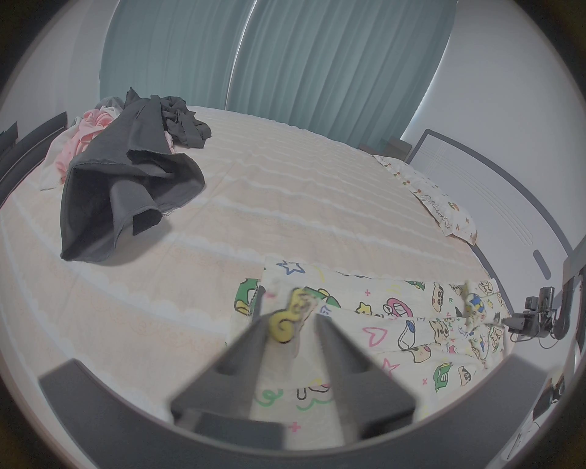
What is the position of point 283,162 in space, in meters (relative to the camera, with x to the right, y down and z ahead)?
(-0.023, -0.186, 0.388)

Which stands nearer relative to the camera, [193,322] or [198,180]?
[193,322]

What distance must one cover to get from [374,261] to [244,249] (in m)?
0.185

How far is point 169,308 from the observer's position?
105mm

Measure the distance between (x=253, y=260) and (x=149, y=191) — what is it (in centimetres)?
17.5

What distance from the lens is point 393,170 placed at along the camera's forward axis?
81.1 cm

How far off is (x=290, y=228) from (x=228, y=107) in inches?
58.31

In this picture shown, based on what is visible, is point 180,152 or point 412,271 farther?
point 180,152

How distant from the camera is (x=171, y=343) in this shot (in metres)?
0.088

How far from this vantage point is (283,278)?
0.131 m

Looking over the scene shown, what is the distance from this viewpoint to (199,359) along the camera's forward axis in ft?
0.290

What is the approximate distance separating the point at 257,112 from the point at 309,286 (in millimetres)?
1504

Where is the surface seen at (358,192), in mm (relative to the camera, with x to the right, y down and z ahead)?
(183, -116, 407)

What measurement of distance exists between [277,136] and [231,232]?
1.892 ft

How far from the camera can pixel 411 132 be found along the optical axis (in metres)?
1.104

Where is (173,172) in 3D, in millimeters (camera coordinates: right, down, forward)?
(-184, -97, 201)

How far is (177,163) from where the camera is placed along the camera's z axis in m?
0.195

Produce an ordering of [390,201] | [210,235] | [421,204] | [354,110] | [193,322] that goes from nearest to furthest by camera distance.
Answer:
1. [193,322]
2. [210,235]
3. [390,201]
4. [421,204]
5. [354,110]

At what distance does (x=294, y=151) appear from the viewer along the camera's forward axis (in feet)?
1.626

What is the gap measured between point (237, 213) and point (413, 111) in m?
1.897

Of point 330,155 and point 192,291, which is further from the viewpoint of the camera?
point 330,155

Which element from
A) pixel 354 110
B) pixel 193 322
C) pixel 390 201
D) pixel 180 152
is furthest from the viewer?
pixel 354 110

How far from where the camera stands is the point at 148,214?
13.4cm
